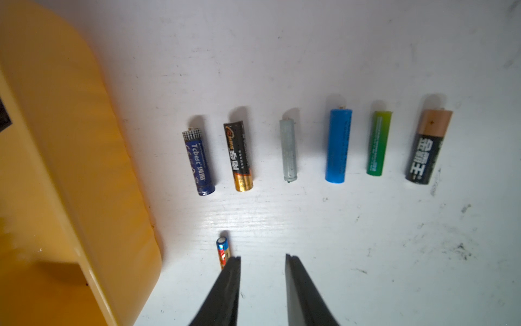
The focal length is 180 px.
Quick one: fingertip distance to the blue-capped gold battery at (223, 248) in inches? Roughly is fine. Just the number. 3
